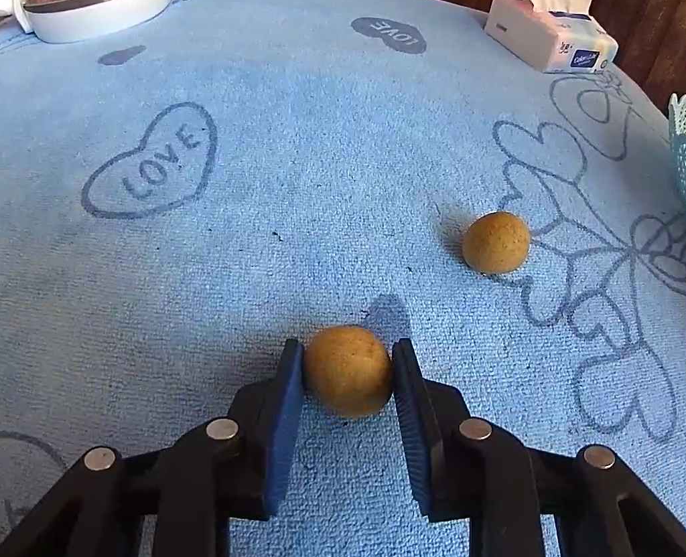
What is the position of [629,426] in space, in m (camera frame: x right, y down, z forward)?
(0.113, 0.062, 0.128)

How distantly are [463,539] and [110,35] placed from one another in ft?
1.207

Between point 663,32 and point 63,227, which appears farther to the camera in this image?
point 663,32

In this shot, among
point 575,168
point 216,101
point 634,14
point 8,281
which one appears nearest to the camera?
point 8,281

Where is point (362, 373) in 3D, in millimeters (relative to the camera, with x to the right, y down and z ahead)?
(5, 25, 108)

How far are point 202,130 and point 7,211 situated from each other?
10.5 centimetres

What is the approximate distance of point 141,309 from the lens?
0.129m

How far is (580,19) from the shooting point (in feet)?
1.000

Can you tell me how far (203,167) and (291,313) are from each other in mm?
83

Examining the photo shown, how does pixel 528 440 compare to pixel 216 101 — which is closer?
pixel 528 440

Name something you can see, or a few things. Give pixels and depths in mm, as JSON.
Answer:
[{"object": "tissue pack", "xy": [554, 39], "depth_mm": 285}, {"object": "blue tablecloth", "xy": [286, 219], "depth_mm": 163}, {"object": "round tan fruit", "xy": [346, 373], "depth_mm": 107}]

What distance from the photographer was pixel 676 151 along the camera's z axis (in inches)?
7.99

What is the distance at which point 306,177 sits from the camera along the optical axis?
0.586ft

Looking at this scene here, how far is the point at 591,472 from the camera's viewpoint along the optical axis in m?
0.061

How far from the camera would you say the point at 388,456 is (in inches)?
4.52

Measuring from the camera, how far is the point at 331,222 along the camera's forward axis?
0.166m

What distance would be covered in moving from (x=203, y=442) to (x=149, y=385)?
0.171 ft

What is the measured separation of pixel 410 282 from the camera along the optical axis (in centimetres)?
15.5
